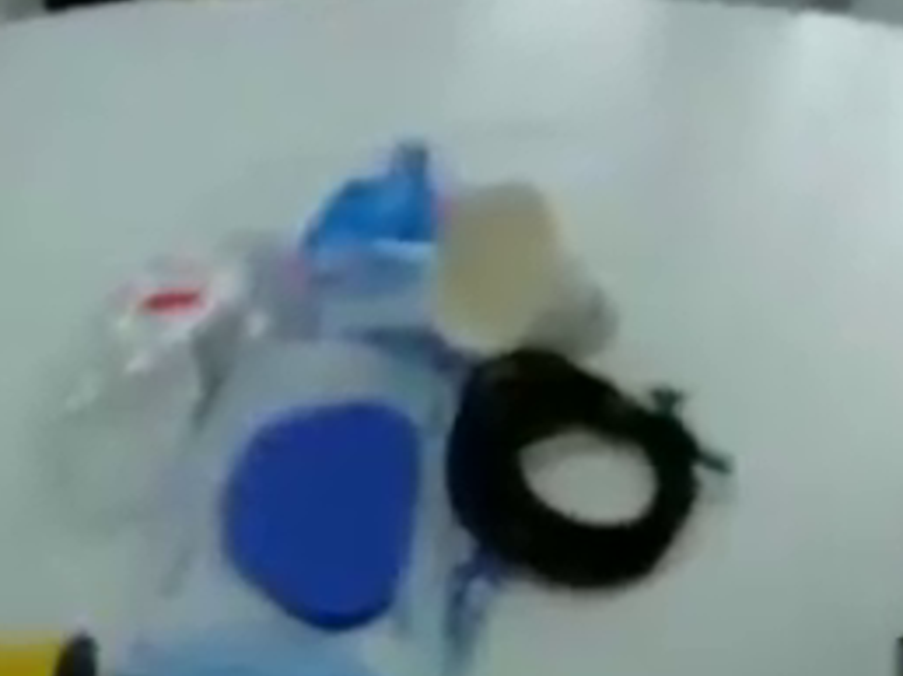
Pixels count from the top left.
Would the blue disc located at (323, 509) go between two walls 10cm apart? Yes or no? yes
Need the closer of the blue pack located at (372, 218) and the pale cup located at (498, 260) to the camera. the pale cup
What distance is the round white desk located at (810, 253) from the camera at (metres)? about 0.511m
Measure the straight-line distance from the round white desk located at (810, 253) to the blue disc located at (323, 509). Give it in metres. about 0.404m
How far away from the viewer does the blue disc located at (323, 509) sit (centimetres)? about 27.0cm
